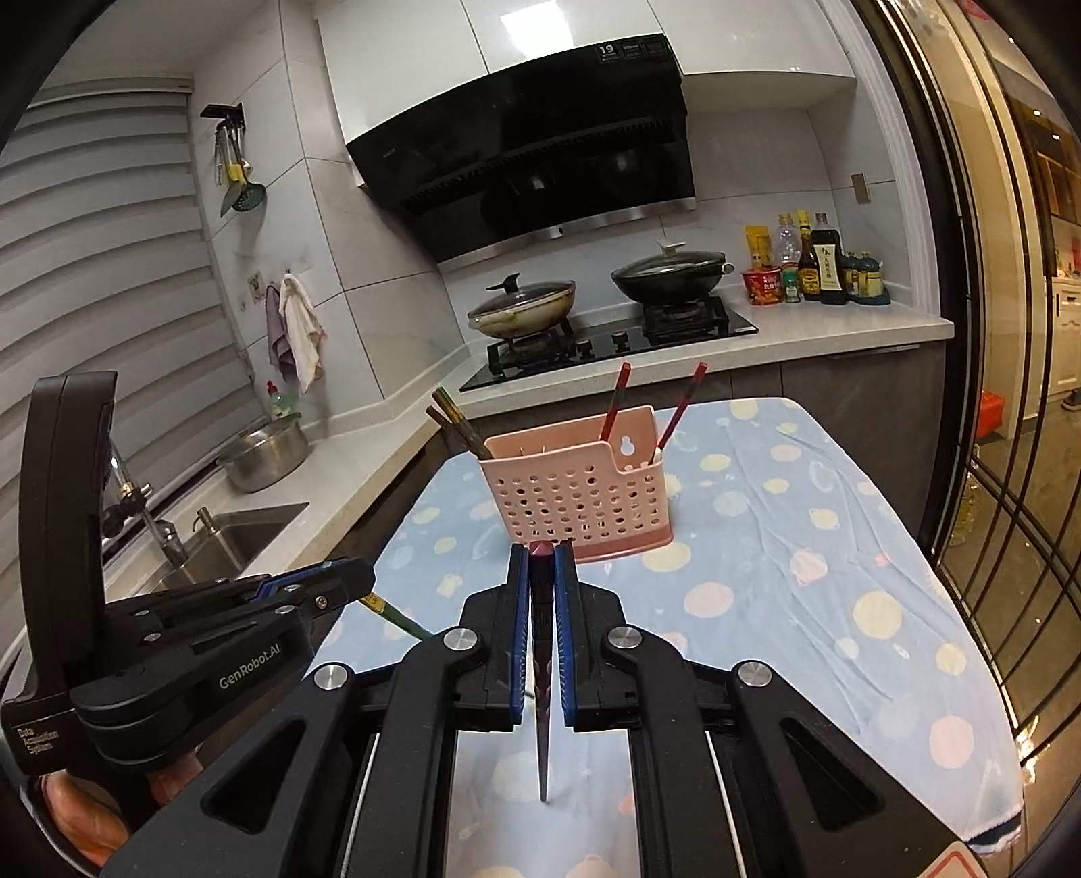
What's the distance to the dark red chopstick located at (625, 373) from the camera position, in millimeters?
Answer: 357 millimeters
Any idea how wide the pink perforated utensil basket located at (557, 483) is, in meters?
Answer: 0.178 meters
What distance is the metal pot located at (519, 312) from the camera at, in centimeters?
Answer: 103.2 centimeters
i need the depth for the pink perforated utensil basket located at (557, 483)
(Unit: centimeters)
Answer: 42.0 centimeters
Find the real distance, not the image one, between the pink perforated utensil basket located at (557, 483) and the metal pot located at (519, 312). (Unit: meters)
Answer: 0.731 meters
